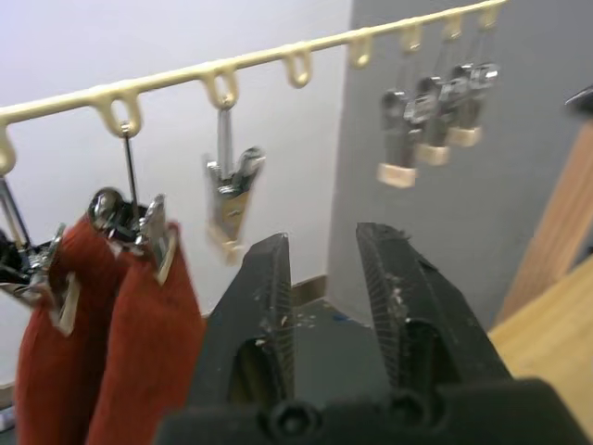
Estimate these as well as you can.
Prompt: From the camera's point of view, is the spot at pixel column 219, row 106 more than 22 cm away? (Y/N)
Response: N.

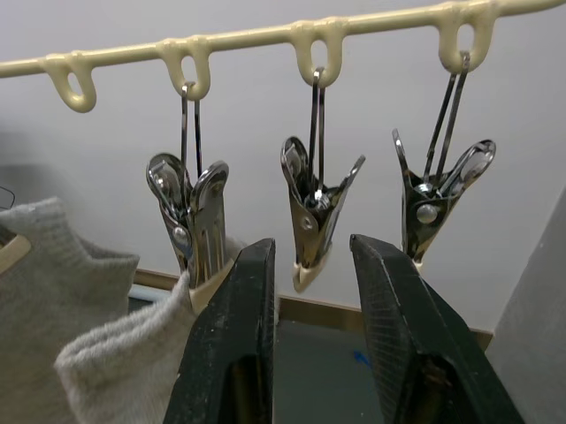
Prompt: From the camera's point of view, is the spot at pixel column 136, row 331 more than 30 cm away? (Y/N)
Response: N.

